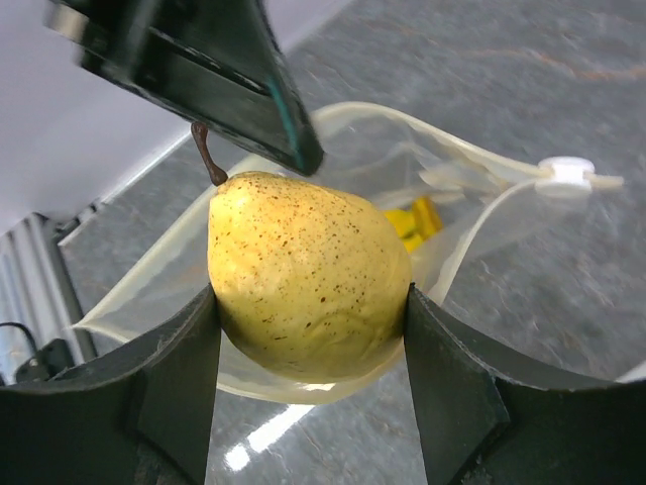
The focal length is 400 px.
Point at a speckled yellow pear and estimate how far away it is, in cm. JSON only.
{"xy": [303, 278], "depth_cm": 11.7}
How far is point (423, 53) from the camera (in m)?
0.465
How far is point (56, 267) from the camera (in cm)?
51.7
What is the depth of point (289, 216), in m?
0.122
